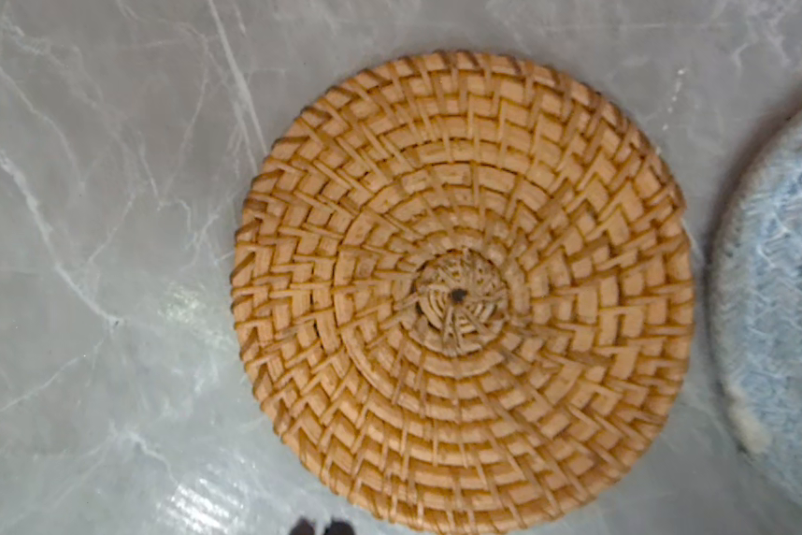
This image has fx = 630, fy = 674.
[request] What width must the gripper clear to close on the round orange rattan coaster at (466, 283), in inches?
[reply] 4in
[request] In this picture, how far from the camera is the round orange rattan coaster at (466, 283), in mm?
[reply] 148mm
